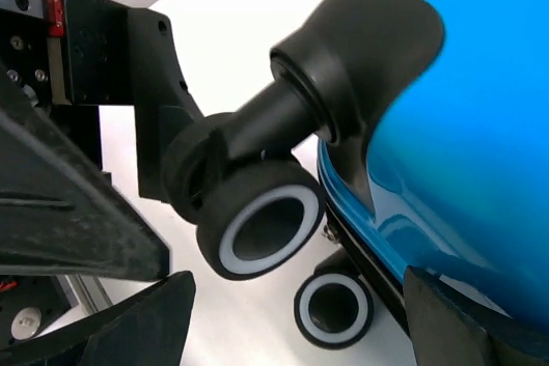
- How far forward, along the gripper's axis, is the black caster wheel seen at (334, 309) from the tips of the jaws? Reply in plain English.
- Roughly 6.1 centimetres ahead of the tips.
- Left of the end effector or right of it, where's the black caster wheel seen at (334, 309)? Reply in plain English.
- The black caster wheel seen at (334, 309)? right.
